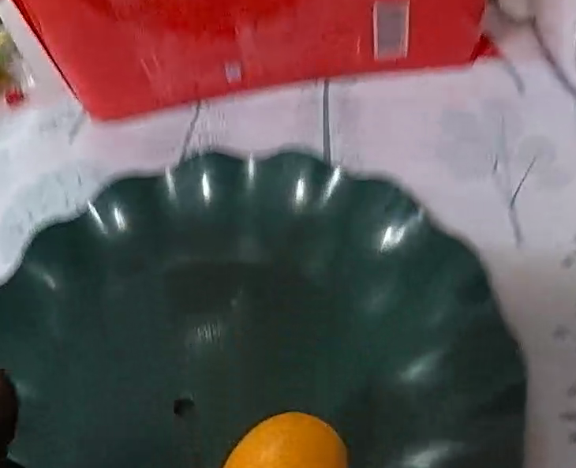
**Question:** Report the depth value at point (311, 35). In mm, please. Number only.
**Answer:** 278

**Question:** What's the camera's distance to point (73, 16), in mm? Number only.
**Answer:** 241

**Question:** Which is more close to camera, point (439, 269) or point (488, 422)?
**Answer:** point (488, 422)

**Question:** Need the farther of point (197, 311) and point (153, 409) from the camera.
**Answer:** point (197, 311)

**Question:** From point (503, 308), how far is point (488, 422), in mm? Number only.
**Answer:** 64

